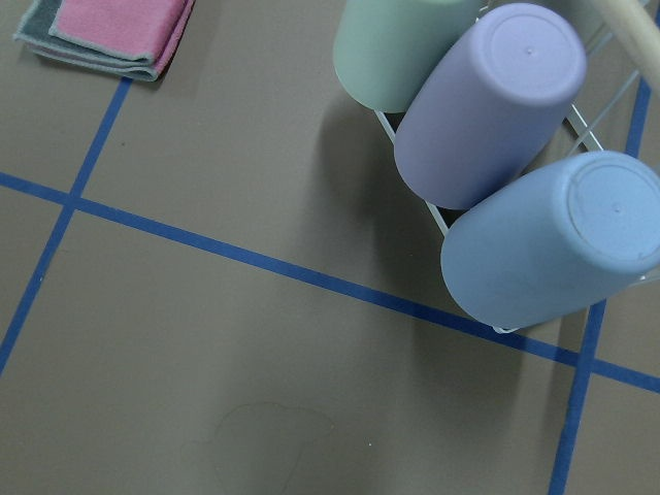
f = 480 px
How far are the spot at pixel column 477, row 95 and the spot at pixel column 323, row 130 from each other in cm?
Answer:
17.8 centimetres
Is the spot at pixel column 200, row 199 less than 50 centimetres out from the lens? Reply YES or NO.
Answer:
YES
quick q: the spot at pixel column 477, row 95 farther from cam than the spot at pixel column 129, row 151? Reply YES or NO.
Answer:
NO
